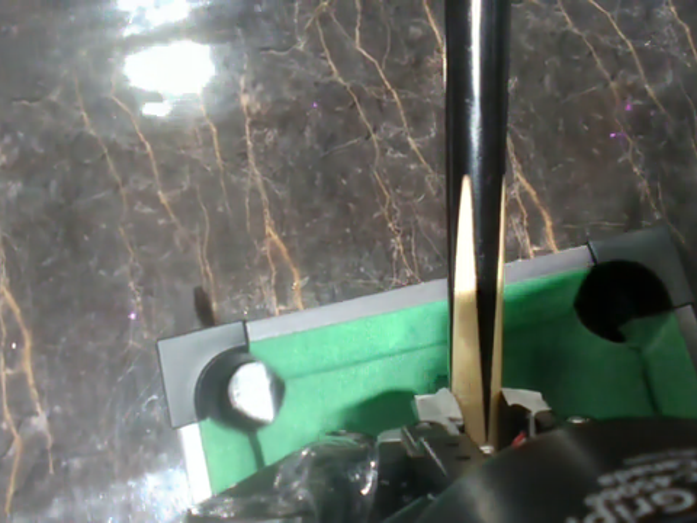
| the cue at <472, 218> observed depth (inches) | 6 |
| farthest of pixel <561, 331> and pixel <571, 218> | pixel <571, 218> |
| pixel <571, 131> z-depth (inches) | 15 |
| pixel <230, 420> camera distance (inches) | 11 |
| estimated depth of pixel <82, 408> (inches) | 14 |
| Euclidean distance the cue at <472, 218> to pixel <571, 131> (inches) | 10 |
